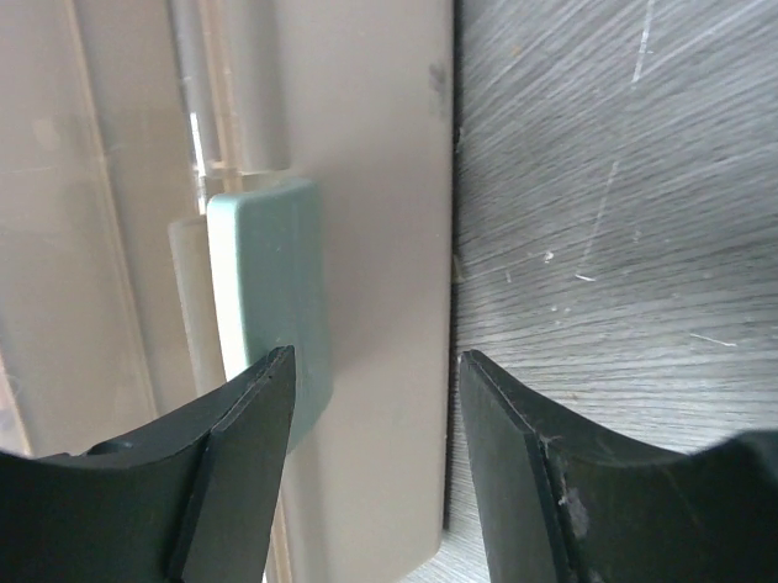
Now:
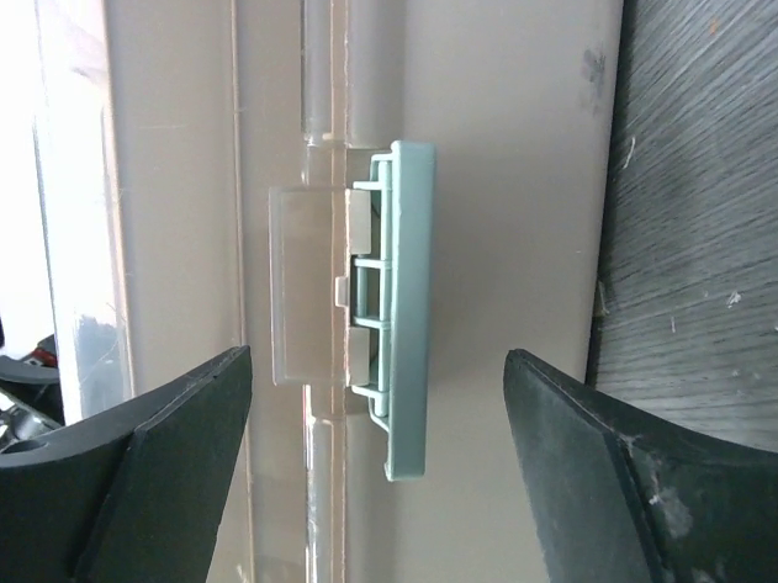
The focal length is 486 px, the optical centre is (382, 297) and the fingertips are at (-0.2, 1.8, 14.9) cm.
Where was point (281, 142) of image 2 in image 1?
[160, 171]
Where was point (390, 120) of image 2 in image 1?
[276, 143]
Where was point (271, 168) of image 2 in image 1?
[151, 200]
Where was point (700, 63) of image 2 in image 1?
[508, 77]
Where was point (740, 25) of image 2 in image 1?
[533, 53]
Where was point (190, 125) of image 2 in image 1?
[54, 167]
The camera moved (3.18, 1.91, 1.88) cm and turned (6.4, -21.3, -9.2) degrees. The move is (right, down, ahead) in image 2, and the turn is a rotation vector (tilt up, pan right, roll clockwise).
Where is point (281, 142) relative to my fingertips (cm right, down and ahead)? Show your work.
In image 1: (160, 171)
Lens distortion: small
With the camera's turn undone = (160, 171) rotated by (-6.4, 21.3, 9.2) degrees = (372, 219)
Shift in x = 372 - 281 = 91 px
Pixels from centre = 372 - 382 = -10 px
Depth = (focal length * move right - pixels from centre * move ahead) / shift = (486 * 3.18 - (-10) * 1.88) / 91 = (1545.48 - (-18.8)) / 91 = 1564.28 / 91 = 17.2 cm
Right of the camera = (x - centre x) * depth / focal length = (281 - 382) * 17.2 / 486 = -3.6 cm
Down from the camera = (y - centre y) * depth / focal length = (142 - 297) * 17.2 / 486 = -5.5 cm
From the fingertips = (right, down, depth) - fingertips = (-3.6, -5.5, 17.2) - (-0.2, 1.8, 14.9) = (-3.4, -7.3, 2.3) cm
Between the fingers? no
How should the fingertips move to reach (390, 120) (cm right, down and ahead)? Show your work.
In image 1: (276, 143)
Lens distortion: small
With the camera's turn undone = (276, 143) rotated by (-6.4, 21.3, 9.2) degrees = (480, 202)
Shift in x = 480 - 390 = 90 px
Pixels from centre = 480 - 382 = 98 px
Depth = (focal length * move right - pixels from centre * move ahead) / shift = (486 * 3.18 - 98 * 1.88) / 90 = (1545.48 - 184.24) / 90 = 1361.24 / 90 = 15.1 cm
Right of the camera = (x - centre x) * depth / focal length = (390 - 382) * 15.1 / 486 = 0.2 cm
Down from the camera = (y - centre y) * depth / focal length = (120 - 297) * 15.1 / 486 = -5.5 cm
From the fingertips = (right, down, depth) - fingertips = (0.2, -5.5, 15.1) - (-0.2, 1.8, 14.9) = (0.4, -7.3, 0.2) cm
Between the fingers? no
